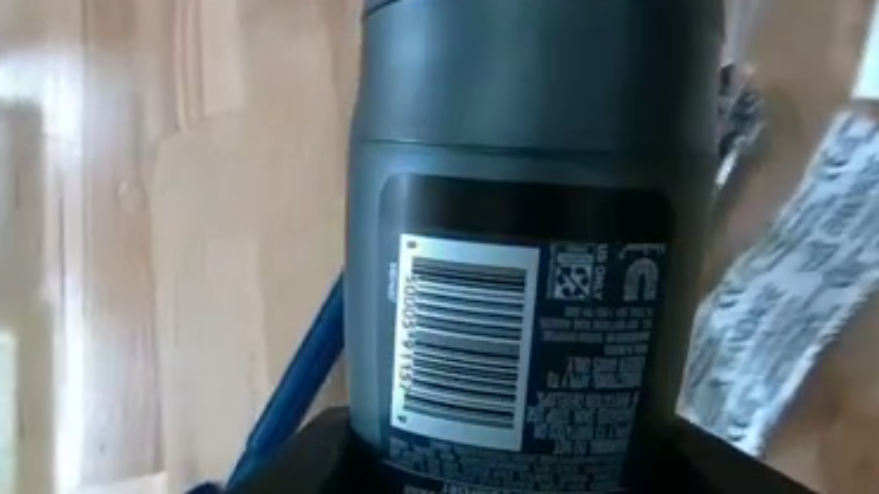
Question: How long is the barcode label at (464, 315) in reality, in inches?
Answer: Best guess, 0.9 inches.

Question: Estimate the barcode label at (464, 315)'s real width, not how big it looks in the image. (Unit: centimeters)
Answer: I'd put it at 1.5 centimeters.

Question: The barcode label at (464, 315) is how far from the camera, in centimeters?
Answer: 8.2 centimeters or so.

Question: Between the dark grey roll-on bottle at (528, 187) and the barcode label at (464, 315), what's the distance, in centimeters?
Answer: About 1.5 centimeters apart.

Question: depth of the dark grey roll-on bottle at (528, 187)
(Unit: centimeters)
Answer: Around 7.8 centimeters.

